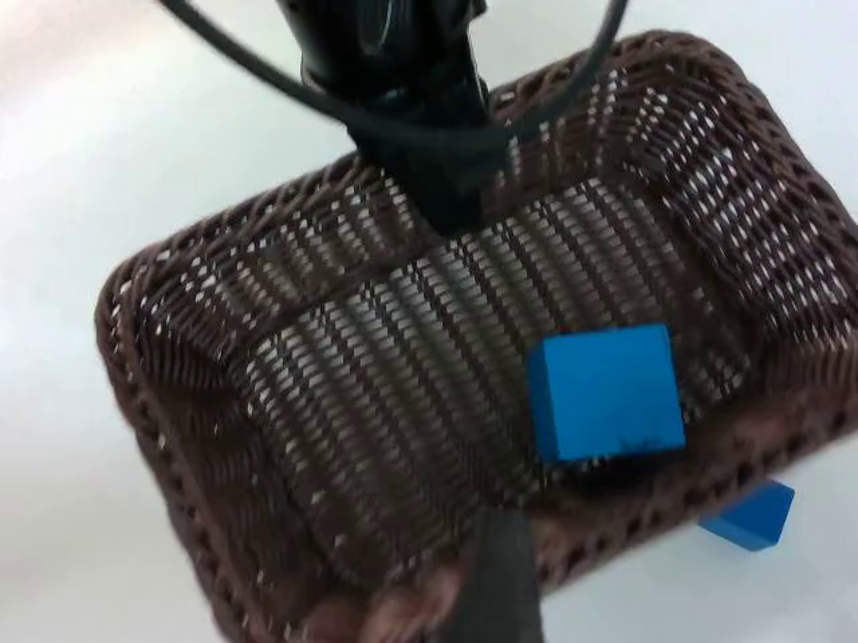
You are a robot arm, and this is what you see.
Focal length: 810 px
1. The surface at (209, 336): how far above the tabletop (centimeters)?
3.1 cm.
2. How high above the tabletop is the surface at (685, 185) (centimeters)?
2.9 cm.
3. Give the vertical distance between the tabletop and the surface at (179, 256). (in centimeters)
7.8 cm.
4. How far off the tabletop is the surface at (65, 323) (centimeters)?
0.0 cm.
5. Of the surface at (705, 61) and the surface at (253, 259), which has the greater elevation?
The surface at (705, 61).
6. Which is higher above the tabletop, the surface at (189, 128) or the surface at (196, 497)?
The surface at (196, 497).
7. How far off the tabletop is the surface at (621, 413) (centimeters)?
6.8 cm.
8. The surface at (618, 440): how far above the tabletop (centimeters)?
6.8 cm.
